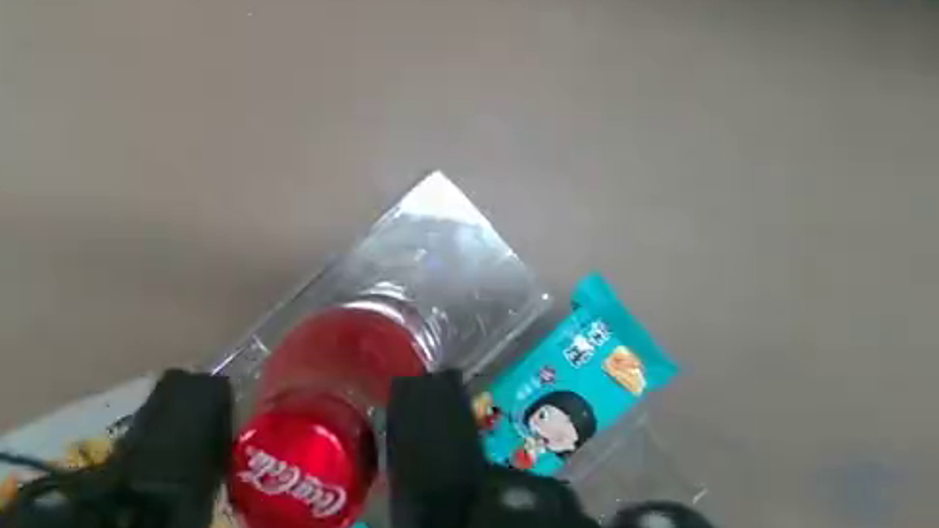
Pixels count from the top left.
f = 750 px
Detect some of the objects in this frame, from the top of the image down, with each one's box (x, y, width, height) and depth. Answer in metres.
- clear plastic bag: [211, 173, 342, 236], 0.324 m
- blue snack packet: [472, 275, 206, 199], 0.333 m

